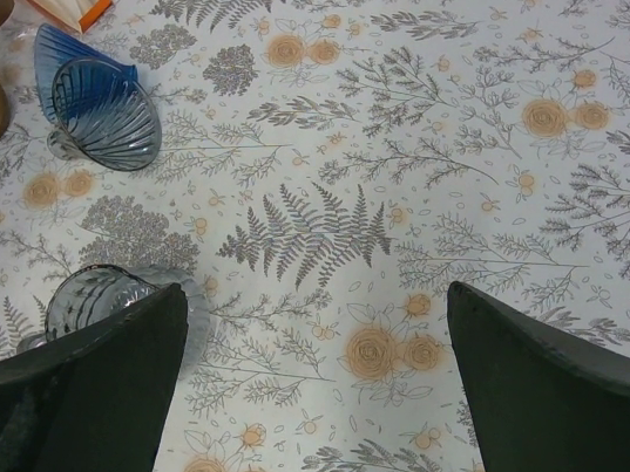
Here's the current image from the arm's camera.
**Question:** So how far away from us is the surface at <509, 412> in this picture?
A) 45.6 cm
B) 21.5 cm
C) 96.9 cm
D) 10.1 cm
**Answer:** D) 10.1 cm

**Question:** Measure the surface at <133, 169> to the surface at <228, 49>, straight line.
A) 16.3 cm
B) 27.1 cm
**Answer:** A) 16.3 cm

**Question:** How far away does the surface at <249, 262> sit from the point where this was shot?
A) 41.7 cm
B) 21.9 cm
**Answer:** A) 41.7 cm

